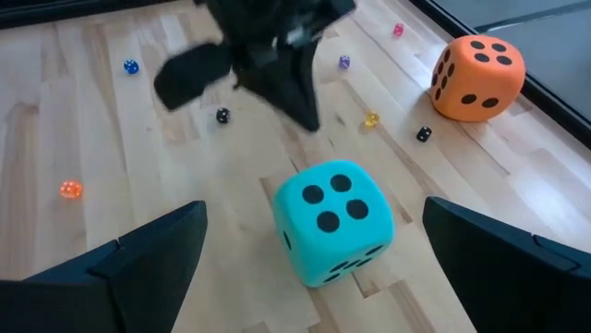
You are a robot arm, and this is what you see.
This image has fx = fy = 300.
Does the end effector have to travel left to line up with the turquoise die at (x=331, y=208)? No.
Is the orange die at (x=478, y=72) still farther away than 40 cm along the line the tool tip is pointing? No.
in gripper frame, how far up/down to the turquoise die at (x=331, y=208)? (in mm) In the tool frame, the vertical correction needed to align with the turquoise die at (x=331, y=208) is 57 mm down.
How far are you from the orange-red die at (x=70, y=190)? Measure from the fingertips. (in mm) About 312 mm from the orange-red die at (x=70, y=190).
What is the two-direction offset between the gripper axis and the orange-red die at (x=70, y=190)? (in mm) Move the gripper 241 mm to the left and 77 mm down.
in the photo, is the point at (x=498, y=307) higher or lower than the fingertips The point at (x=498, y=307) is lower in the photo.
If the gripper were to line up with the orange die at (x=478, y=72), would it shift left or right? right
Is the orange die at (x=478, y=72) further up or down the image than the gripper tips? In the image, the orange die at (x=478, y=72) appears further up.
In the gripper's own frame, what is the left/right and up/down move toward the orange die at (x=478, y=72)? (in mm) The alignment correction needed for the orange die at (x=478, y=72) in the gripper's frame is 199 mm to the right and 34 mm up.
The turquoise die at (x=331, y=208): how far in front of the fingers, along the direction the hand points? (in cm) 11.0 cm in the pointing direction.
